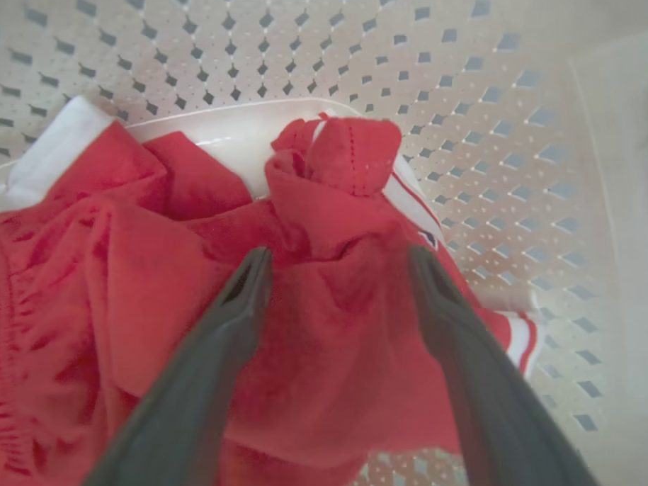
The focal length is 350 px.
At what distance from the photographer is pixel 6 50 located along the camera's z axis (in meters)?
0.106

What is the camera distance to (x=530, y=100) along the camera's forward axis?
0.123 meters

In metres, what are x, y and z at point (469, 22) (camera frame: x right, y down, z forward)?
(0.051, -0.077, 0.117)

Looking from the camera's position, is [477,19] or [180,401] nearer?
[180,401]

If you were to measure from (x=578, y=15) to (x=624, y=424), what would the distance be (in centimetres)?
14.2

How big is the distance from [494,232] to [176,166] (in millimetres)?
157

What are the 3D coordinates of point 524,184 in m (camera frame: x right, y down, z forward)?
(0.085, -0.025, 0.143)

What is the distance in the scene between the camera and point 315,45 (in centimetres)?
13.9

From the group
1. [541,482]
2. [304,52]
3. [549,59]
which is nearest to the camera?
[541,482]

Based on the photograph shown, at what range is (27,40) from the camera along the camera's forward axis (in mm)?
106

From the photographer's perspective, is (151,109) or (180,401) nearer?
(180,401)

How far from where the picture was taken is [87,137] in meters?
0.144

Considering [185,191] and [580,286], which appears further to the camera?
[185,191]

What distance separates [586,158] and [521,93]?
3.3cm

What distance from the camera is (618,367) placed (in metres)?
0.123

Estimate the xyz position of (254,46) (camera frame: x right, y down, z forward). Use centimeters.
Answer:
(-2.7, -7.6, 13.5)

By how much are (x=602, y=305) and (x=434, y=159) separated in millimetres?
106

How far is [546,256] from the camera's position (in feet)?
0.474

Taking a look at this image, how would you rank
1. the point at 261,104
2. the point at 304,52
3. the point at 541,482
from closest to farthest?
the point at 541,482 < the point at 304,52 < the point at 261,104

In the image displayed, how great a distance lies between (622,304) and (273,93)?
172 millimetres

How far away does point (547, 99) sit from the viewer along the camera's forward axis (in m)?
0.117

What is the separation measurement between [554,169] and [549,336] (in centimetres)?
7.5

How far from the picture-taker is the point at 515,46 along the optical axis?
11.4cm
